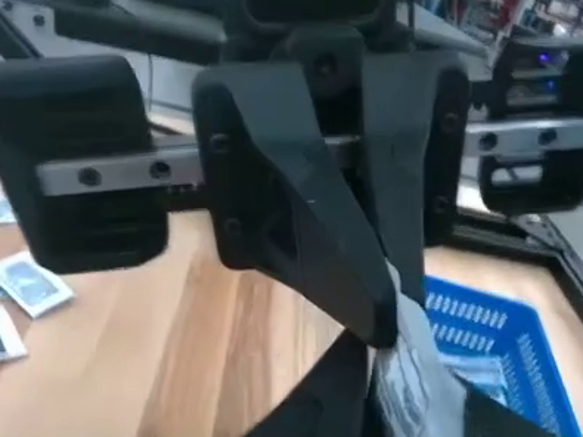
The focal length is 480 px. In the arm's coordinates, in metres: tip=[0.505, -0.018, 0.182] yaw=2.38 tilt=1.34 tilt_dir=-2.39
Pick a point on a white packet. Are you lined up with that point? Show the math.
White packet: pixel (411, 384)
Where the gripper would land if lowered vertically: (371, 344)
Error right in the picture ~ -0.001 m
Error up in the picture ~ -0.027 m
Picture right, in the arm's axes = (cos(yaw), sin(yaw)) = (cos(2.38), sin(2.38)) = (-0.724, 0.690)
Picture up, in the arm's axes = (-sin(yaw), cos(yaw)) = (-0.690, -0.724)
Move = error right * picture right + error up * picture up = -0.001 * (-0.724, 0.690) + (-0.027) * (-0.690, -0.724) = (0.019, 0.019) m
Target = tip + move = (0.505, -0.018) + (0.019, 0.019) = (0.524, 0.001) m
Length of the move = sqrt(0.019**2 + 0.019**2) = 0.027 m
Lined up (within 0.02 m)? 0.027 >= 0.02, so no
